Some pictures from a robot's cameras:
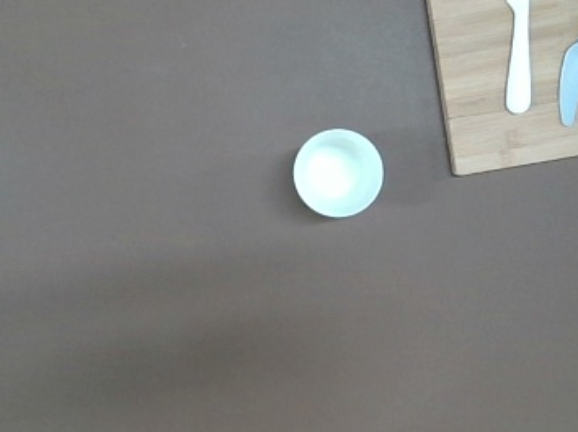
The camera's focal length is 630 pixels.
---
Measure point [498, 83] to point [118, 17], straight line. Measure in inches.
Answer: 14.6 inches.
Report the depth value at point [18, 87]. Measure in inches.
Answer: 24.6 inches.
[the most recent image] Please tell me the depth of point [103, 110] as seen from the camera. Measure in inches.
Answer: 24.6 inches.
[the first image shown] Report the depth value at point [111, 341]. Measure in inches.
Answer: 25.6 inches.
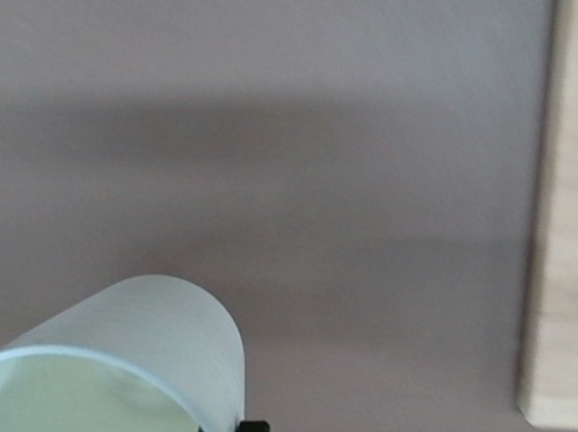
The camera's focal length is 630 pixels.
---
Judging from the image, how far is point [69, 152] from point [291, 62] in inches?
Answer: 4.4 inches.
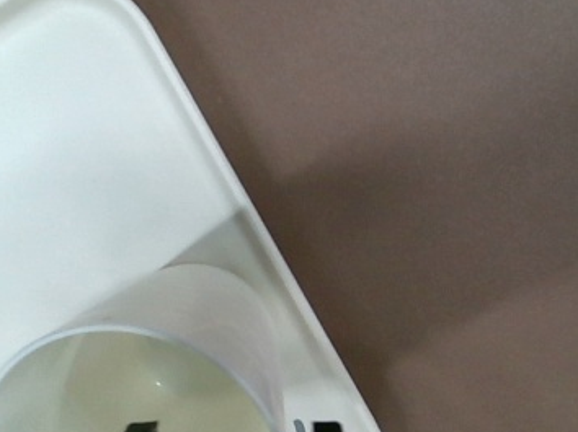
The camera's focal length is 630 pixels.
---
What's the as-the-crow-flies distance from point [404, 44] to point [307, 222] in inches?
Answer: 2.6 inches.
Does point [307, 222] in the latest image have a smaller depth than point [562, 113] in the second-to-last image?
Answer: Yes.
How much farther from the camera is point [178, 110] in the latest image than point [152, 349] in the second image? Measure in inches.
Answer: 2.3 inches.
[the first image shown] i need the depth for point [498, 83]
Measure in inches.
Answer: 23.6 inches.
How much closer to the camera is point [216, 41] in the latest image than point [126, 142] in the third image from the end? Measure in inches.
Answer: 16.5 inches.
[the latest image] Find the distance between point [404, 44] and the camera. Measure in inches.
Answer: 8.0 inches.
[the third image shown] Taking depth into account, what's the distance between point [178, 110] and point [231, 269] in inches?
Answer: 2.2 inches.
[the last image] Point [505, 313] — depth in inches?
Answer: 8.7 inches.
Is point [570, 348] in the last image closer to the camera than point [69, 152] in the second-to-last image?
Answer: Yes.
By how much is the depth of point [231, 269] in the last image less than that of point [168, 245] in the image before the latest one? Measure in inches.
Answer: 3.3 inches.
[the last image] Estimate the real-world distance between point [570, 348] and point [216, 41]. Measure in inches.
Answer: 6.3 inches.
